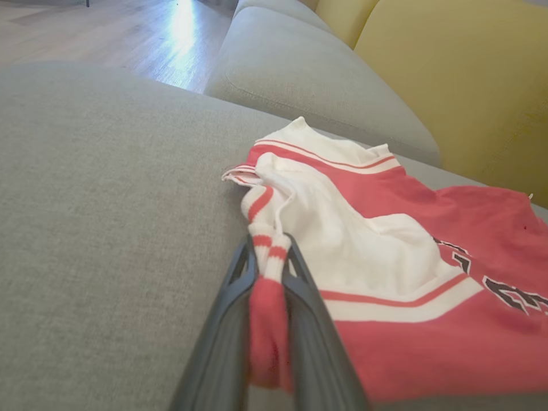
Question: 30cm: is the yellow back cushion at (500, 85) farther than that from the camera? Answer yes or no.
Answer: yes

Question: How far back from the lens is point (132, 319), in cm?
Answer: Point (132, 319) appears at a camera distance of 13.6cm.

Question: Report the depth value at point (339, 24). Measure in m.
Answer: The distance from the camera to point (339, 24) is 1.684m.

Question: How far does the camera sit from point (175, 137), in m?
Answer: Along the camera's viewing axis, point (175, 137) is 0.261m out.

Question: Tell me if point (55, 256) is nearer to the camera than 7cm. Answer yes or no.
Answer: no

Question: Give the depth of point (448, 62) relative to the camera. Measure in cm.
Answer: Point (448, 62) appears at a camera distance of 78.0cm.

